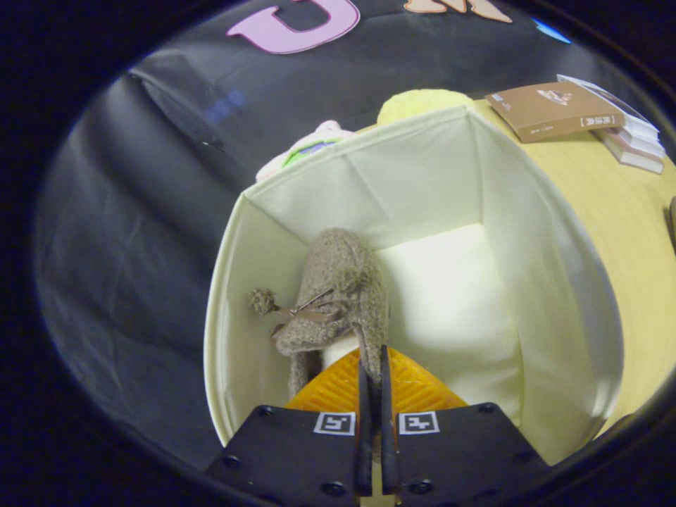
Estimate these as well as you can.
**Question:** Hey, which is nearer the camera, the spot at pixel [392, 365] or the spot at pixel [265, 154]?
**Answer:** the spot at pixel [392, 365]

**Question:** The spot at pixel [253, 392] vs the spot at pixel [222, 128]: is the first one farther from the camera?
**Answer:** nope

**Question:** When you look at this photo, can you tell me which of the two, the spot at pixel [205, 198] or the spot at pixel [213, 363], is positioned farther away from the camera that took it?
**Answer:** the spot at pixel [205, 198]

